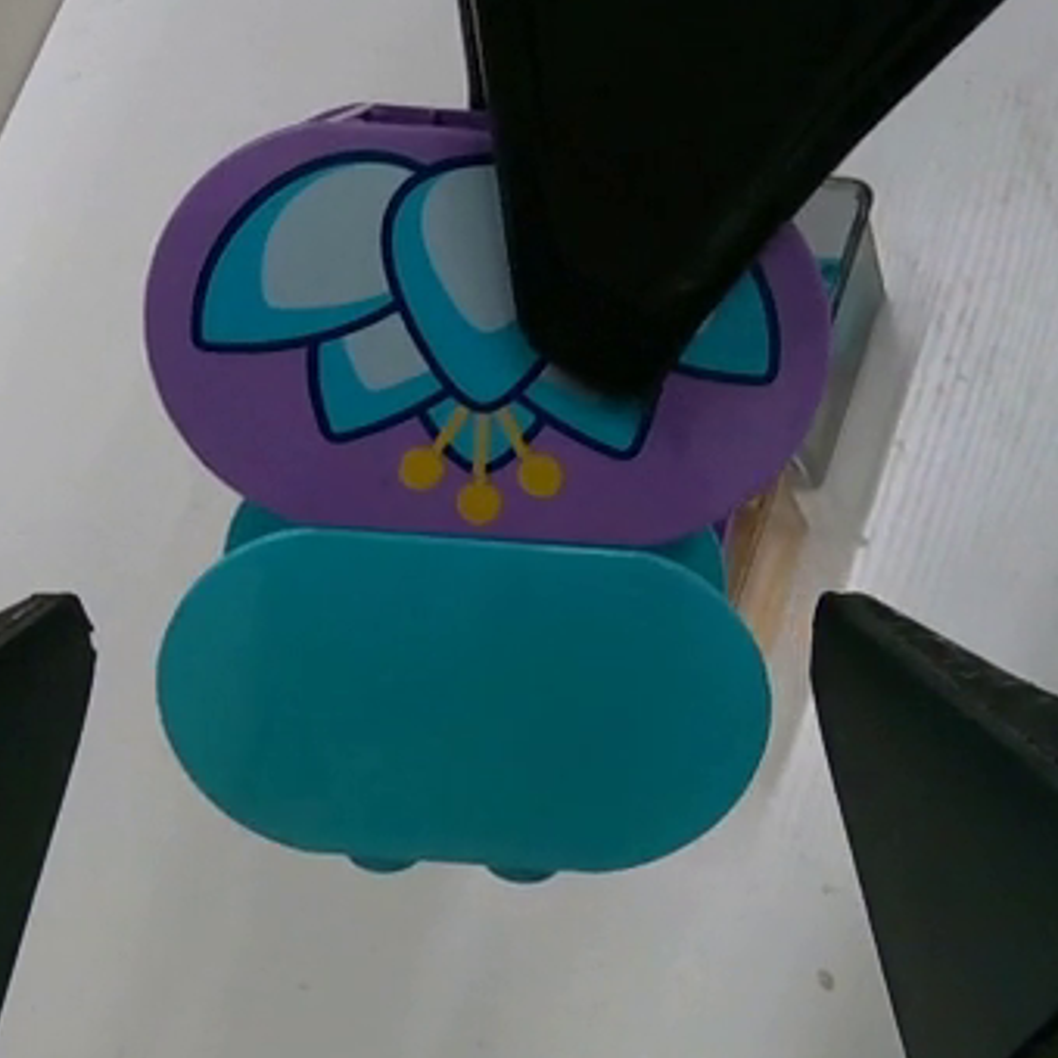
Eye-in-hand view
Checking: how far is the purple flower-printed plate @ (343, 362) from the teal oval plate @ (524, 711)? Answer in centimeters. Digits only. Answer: 4
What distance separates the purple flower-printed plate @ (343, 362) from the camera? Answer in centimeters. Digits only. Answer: 11
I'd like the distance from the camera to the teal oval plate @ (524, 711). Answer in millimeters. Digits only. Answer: 120
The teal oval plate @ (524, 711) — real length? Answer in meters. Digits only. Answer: 0.06
